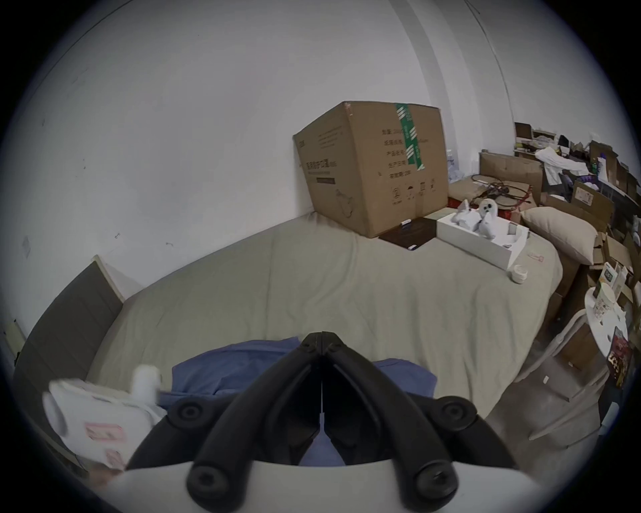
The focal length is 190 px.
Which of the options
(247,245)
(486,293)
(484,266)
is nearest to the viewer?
(486,293)

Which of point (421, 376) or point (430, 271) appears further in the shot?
point (430, 271)

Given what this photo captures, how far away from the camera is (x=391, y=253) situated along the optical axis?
0.560 metres

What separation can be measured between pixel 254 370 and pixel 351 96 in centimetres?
148.6

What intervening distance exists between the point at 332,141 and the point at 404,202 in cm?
36.3

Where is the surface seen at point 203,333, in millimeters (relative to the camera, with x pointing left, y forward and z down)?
(326, 436, 213)

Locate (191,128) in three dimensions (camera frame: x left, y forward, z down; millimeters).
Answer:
(693, 707, -690)

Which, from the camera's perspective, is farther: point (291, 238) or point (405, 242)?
point (291, 238)

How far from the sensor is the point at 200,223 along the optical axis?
3.046 feet

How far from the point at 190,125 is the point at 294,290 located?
1032 mm

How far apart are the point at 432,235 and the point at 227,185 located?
39.99 inches

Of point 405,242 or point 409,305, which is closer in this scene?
point 409,305

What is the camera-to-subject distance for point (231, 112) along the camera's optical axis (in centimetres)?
76.3

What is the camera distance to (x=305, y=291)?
501mm

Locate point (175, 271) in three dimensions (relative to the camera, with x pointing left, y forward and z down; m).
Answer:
(0.864, 0.918, 0.084)

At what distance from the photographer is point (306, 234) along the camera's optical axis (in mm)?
845

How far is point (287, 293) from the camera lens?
514 mm

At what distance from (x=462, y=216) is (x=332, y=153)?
531 millimetres

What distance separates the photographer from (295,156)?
39.87 inches

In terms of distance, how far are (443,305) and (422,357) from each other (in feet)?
0.442

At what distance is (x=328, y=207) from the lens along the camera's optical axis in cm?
95.1

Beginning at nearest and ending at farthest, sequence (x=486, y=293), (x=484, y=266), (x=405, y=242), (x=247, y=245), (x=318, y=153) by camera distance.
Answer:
(x=486, y=293), (x=484, y=266), (x=405, y=242), (x=318, y=153), (x=247, y=245)

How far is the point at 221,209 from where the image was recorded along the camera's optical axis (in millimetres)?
956
